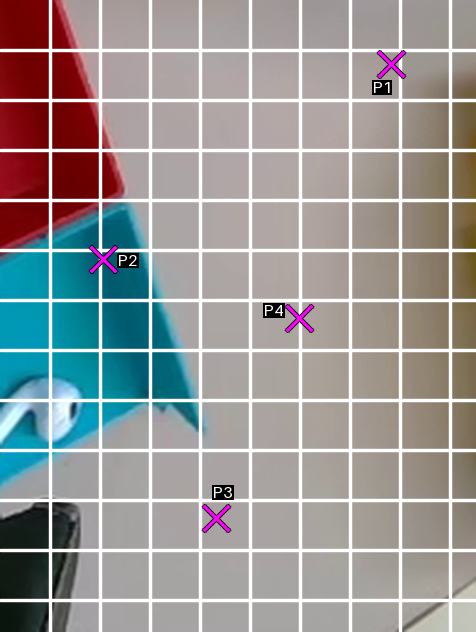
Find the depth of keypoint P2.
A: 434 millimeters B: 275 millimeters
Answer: B
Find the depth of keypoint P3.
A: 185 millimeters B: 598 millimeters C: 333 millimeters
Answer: C
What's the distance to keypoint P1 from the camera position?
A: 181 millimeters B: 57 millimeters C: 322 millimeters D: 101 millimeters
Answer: C
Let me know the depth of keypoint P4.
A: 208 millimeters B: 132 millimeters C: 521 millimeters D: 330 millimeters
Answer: D
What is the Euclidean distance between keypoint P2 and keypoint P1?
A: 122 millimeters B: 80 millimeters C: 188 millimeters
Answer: A
